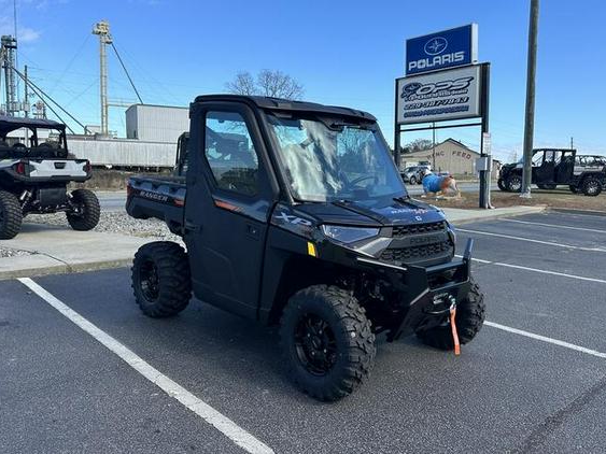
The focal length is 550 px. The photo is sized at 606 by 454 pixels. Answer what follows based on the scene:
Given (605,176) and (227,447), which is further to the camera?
(605,176)

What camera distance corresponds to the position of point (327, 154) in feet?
14.1

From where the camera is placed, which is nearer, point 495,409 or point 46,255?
point 495,409

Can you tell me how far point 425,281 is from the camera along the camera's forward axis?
3693 millimetres

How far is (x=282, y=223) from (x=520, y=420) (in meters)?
2.02

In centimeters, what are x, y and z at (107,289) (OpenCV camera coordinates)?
(-237, 76, 672)

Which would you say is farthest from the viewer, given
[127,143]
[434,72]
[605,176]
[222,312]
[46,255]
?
[127,143]

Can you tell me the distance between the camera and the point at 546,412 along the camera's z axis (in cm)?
361

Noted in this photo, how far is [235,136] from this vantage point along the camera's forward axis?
14.5ft

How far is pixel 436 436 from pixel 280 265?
1.53m

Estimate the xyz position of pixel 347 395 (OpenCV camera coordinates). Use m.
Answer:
(0.30, 1.13, 3.69)

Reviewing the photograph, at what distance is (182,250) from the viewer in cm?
545

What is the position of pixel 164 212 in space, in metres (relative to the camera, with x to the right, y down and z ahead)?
(-1.33, -0.14, 5.31)

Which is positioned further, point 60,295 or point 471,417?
point 60,295

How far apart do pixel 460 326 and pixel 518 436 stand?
1394 mm

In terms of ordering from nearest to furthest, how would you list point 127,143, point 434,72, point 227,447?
point 227,447, point 434,72, point 127,143

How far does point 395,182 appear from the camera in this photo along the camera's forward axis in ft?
15.3

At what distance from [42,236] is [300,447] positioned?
8994 millimetres

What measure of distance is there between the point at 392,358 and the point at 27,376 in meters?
2.80

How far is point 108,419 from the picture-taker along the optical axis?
3436 millimetres

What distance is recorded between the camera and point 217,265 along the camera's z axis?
178 inches

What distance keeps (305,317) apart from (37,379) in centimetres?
200

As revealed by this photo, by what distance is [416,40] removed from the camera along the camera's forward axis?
20959 mm
